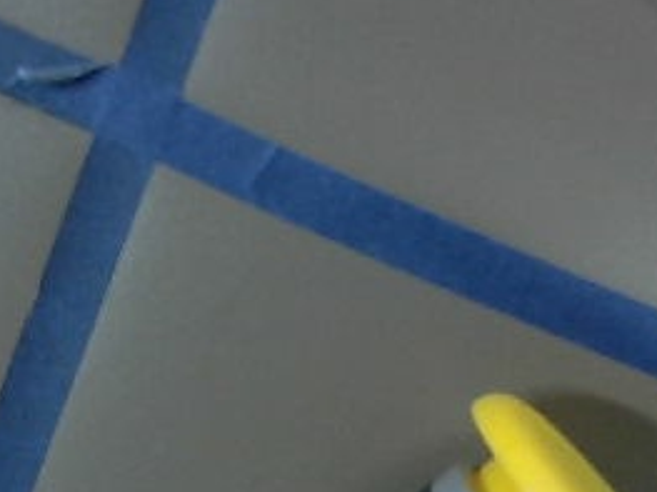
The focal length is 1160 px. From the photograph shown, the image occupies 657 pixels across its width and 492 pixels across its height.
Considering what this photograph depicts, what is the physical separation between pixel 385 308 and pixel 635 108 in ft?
0.16

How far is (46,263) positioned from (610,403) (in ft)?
0.30

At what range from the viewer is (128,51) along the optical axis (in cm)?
17.9

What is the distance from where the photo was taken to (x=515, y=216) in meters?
0.18

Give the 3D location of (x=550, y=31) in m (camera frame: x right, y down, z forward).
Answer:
(0.033, -0.032, 0.176)

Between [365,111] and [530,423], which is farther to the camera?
[365,111]

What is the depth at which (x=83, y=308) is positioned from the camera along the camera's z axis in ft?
0.59

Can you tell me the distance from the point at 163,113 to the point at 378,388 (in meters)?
0.05

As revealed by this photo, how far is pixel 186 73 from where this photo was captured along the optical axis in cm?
17.9

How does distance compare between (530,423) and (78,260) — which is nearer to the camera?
(530,423)

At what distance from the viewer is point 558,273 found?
17.8cm

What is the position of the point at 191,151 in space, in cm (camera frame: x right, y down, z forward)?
(-2.1, -1.4, 18.0)

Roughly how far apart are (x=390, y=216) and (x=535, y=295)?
0.03 meters

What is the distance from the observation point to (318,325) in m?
0.18

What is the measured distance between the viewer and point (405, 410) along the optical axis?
0.18 metres

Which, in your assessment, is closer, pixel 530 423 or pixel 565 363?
pixel 530 423

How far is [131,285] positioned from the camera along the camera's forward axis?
181mm

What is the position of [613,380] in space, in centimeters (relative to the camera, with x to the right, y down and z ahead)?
(4.5, 2.1, 17.9)

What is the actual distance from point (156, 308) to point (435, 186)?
47 mm

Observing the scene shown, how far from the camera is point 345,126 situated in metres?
0.18
